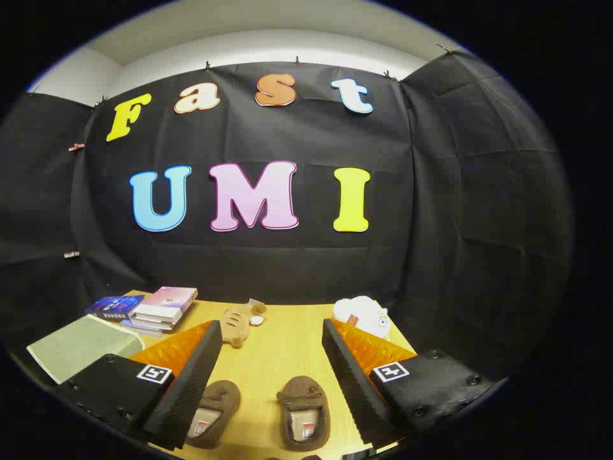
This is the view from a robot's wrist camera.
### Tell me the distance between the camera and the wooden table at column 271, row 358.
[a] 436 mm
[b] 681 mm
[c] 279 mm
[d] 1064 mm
a

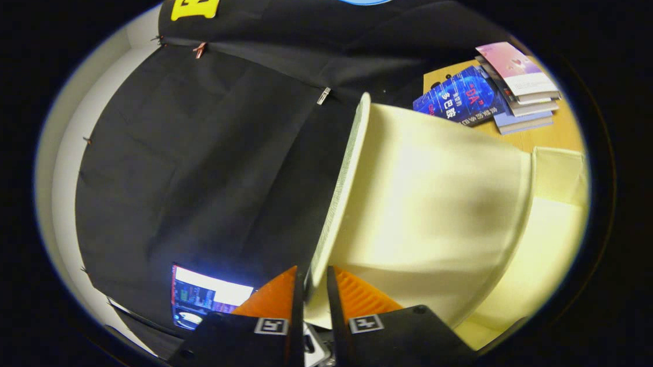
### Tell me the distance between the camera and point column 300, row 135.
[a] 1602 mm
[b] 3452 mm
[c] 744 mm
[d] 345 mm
c

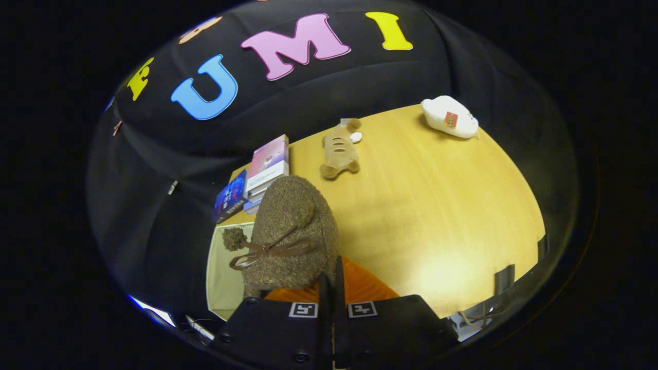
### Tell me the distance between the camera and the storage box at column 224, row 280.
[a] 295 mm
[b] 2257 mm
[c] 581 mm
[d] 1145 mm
a

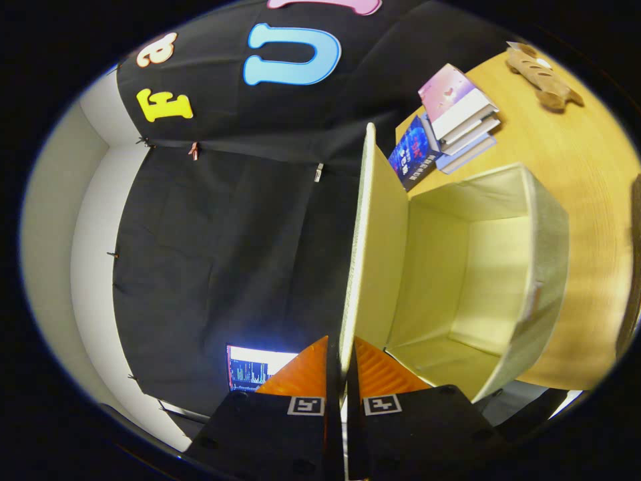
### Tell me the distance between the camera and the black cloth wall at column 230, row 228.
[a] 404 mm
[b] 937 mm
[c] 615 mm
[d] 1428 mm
b

